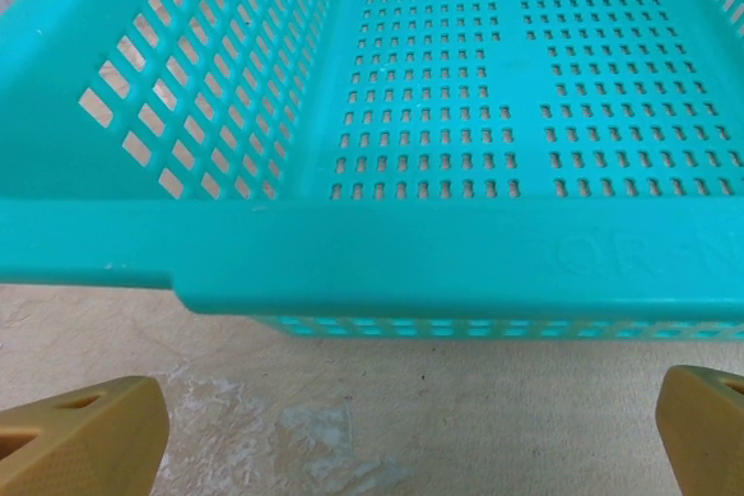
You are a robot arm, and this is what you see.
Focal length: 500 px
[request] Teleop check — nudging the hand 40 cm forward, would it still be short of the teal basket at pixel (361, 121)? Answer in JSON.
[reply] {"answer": false}
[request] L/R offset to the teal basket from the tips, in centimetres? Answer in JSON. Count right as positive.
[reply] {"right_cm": -2.1}
